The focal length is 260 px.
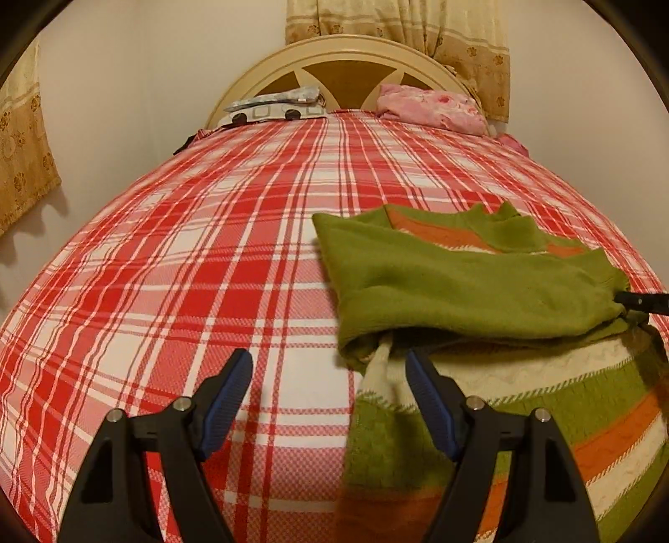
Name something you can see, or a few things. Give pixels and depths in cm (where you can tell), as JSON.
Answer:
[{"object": "cream arched headboard", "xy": [346, 54]}, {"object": "red-and-white checked bedspread", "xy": [208, 272], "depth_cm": 22.8}, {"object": "beige curtain", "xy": [418, 33]}, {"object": "pink pillow", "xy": [430, 106], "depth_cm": 94.6}]

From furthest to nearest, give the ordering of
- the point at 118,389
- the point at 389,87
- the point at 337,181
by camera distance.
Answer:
the point at 389,87 → the point at 337,181 → the point at 118,389

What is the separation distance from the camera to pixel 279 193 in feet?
1.108

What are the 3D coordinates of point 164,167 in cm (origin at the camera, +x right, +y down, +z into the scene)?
(-50.7, -36.6, 61.8)

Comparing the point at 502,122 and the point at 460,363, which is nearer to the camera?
the point at 460,363

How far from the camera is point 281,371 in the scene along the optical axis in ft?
0.508

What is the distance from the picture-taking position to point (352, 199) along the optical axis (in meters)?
0.316

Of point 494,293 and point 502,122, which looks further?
point 502,122

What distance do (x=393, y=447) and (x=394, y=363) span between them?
0.172 ft

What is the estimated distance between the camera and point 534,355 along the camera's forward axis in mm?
137

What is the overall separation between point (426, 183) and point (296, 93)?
109.6 centimetres

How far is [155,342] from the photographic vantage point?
169 millimetres

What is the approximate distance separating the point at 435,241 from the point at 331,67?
1.525 m

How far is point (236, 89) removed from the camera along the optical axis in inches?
46.89

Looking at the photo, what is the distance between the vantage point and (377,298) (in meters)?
0.151

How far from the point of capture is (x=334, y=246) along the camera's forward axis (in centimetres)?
19.4

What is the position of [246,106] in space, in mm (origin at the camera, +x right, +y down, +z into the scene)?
(-420, -934, 1053)

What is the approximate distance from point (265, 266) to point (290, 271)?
25 millimetres
